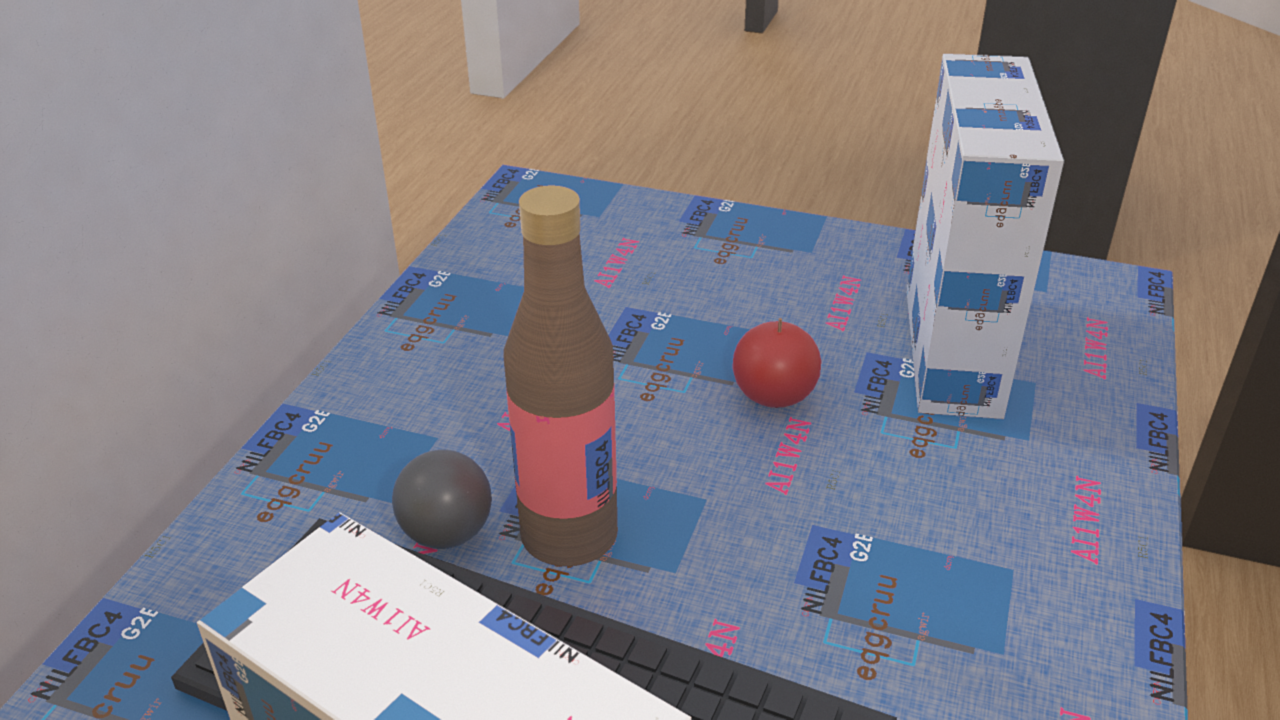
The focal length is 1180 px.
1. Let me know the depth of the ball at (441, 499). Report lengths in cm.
67.8 cm
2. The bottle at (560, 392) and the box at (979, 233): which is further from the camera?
The box
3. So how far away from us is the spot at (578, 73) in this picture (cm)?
354.9 cm
